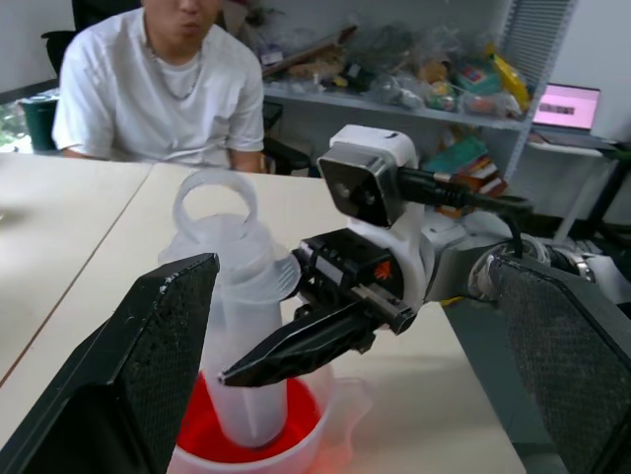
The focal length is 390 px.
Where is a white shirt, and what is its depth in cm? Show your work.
Pixel: (119, 113)
Edge pixels: (60, 79), (262, 93)
Span in the image = sqrt((262 - 60)^2 + (93 - 79)^2) = 202 px
Actual span: about 42.2 cm
Depth = focal length * actual span / span in the image = 390 * 42.2 / 202 = 81.5 cm
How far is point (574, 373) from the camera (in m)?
0.068
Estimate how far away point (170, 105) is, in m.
0.854
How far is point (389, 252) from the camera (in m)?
0.221
